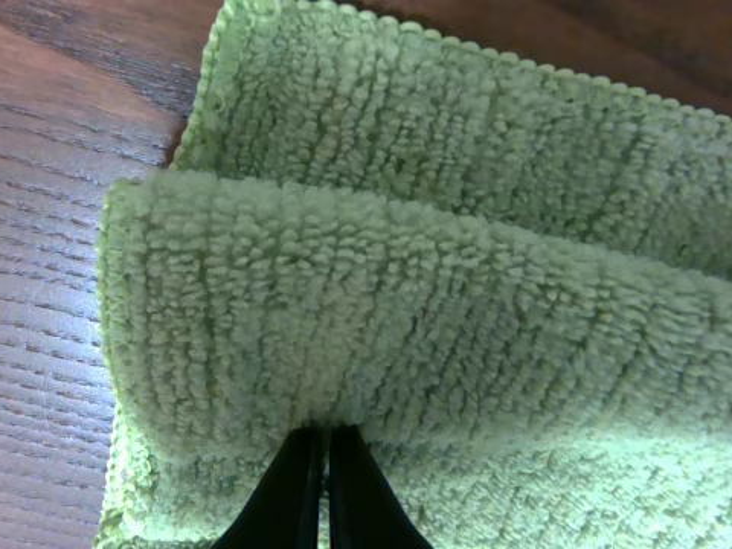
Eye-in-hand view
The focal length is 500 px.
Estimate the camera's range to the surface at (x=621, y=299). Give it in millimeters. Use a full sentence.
Relative to the camera, the surface at (x=621, y=299) sits at a depth of 81 millimetres.
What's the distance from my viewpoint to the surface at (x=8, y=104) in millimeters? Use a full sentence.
The depth of the surface at (x=8, y=104) is 70 millimetres.
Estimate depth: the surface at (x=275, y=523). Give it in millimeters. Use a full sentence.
From where the picture was taken, the surface at (x=275, y=523) is about 58 millimetres away.
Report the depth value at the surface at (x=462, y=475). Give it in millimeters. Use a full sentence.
The depth of the surface at (x=462, y=475) is 96 millimetres.
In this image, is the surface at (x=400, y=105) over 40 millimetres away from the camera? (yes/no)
Yes
